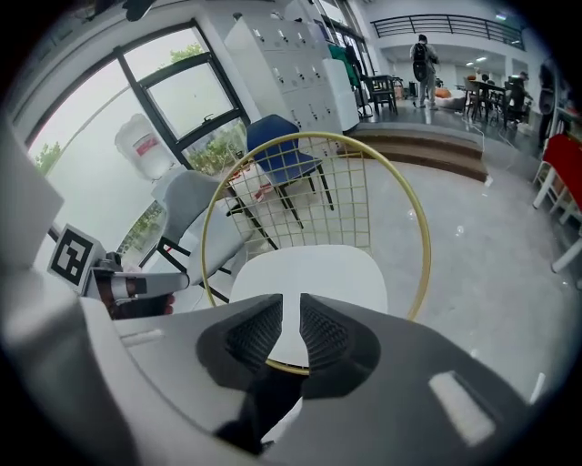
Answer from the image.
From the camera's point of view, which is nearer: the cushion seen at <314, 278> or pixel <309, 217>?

cushion seen at <314, 278>

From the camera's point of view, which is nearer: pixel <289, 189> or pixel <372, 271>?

pixel <372, 271>

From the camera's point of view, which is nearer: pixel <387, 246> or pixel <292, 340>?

pixel <292, 340>

